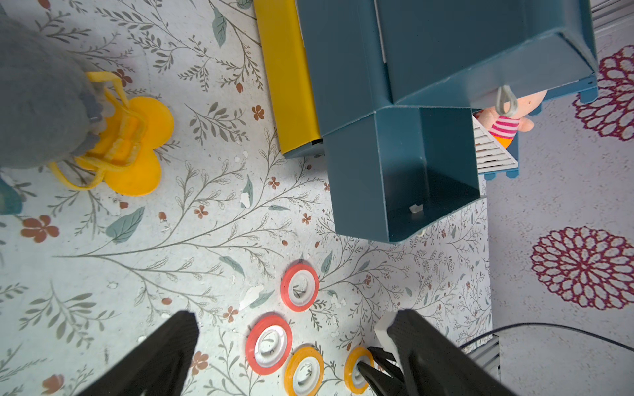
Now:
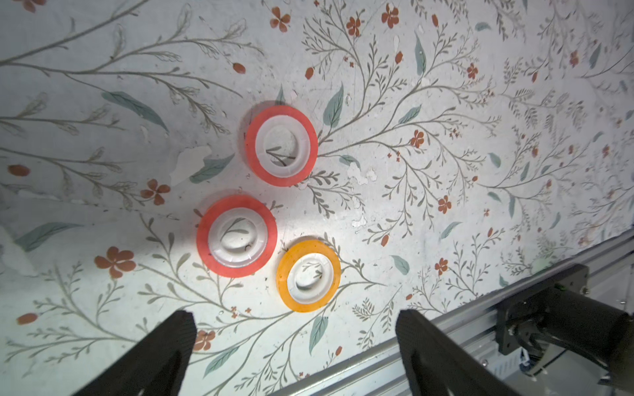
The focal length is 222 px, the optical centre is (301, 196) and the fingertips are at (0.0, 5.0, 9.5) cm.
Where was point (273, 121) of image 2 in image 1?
[298, 272]
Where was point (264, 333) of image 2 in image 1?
out of view
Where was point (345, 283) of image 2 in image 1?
[324, 379]
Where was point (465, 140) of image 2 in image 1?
[392, 280]
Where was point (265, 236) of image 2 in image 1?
[284, 344]
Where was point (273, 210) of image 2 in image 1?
[290, 325]
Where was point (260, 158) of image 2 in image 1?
[289, 294]
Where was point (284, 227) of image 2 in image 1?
[293, 337]
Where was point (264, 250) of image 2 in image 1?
[283, 354]
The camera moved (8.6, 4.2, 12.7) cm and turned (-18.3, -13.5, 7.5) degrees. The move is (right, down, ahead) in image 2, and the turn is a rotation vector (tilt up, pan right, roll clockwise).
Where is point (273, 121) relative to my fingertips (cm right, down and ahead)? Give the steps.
Same point in image 1: (298, 272)
Lens distortion: small
With the camera's turn undone = (298, 272) rotated by (18.3, 13.5, -7.5) degrees = (355, 196)
Shift in x = 355 - 273 = 82 px
Pixels from centre = 355 - 301 = 54 px
Depth = (focal length * move right - pixels from centre * move ahead) / shift = (222 * 8.6 - 54 * 12.7) / 82 = (1909.2 - 685.8) / 82 = 1223.4 / 82 = 14.9 cm
Right of the camera ≈ -1.9 cm
Down from the camera ≈ -4.7 cm
From the fingertips = (right, down, depth) - fingertips = (-1.9, -4.7, 14.9) - (0.0, 5.0, 9.5) = (-1.9, -9.7, 5.4) cm
Between the fingers? no
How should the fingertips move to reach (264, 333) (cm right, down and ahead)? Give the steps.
Same point in image 1: out of view, so can't triangulate
Depth by eye ≈ 17.4 cm
Right of the camera ≈ -2.9 cm
Down from the camera ≈ 10.1 cm
From the fingertips = (right, down, depth) - fingertips = (-2.9, 10.1, 17.4) - (0.0, 5.0, 9.5) = (-2.9, 5.1, 7.9) cm
Between the fingers? no
